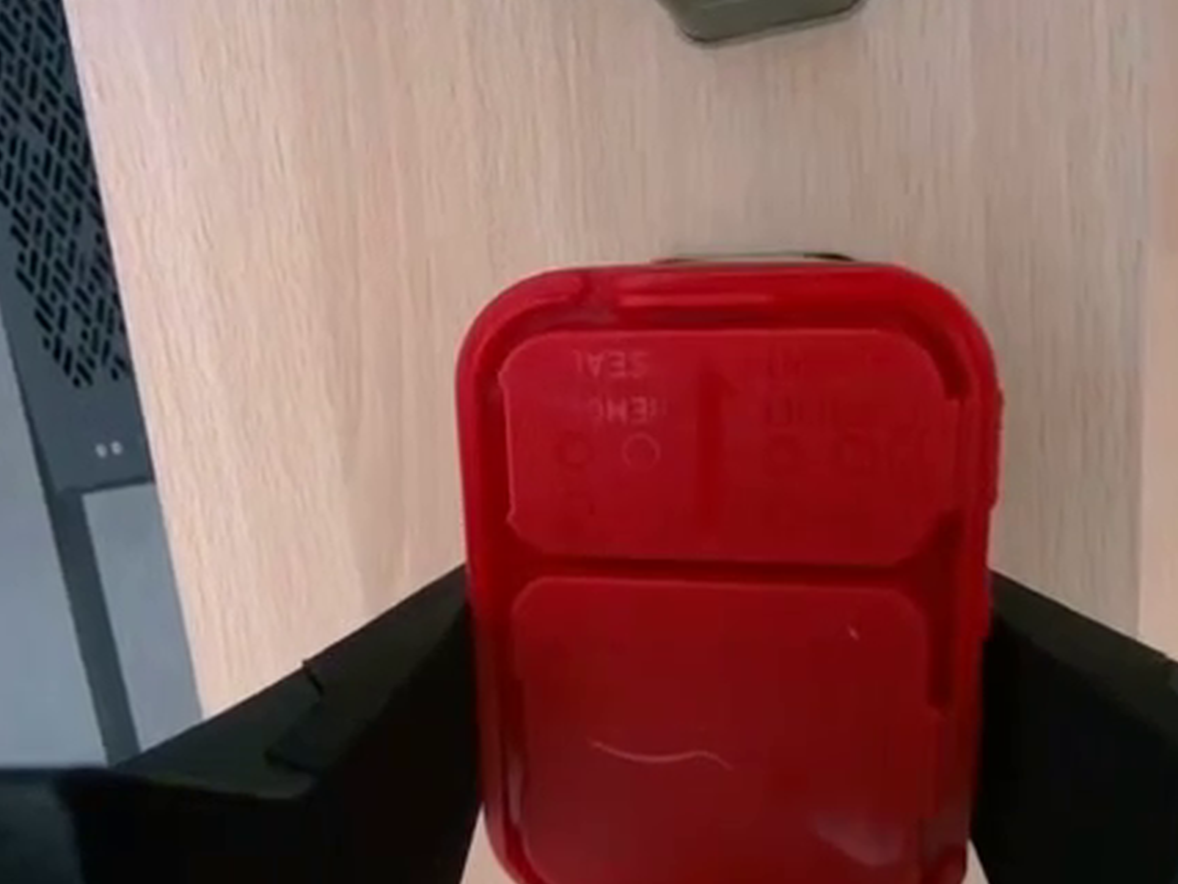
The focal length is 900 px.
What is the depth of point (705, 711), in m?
0.081
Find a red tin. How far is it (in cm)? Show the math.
Position in the image: (727, 593)
Edge pixels: (469, 589), (989, 589)
Size in pixels = 989 − 469 = 520 px
Physical size ≈ 4.7 cm
Distance = focal length × physical size / size in pixels = 900 × 4.7 / 520 = 8.1 cm
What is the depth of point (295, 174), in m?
0.172
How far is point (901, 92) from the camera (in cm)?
14.3
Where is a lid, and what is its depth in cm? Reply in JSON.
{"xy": [496, 676], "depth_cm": 8.5}
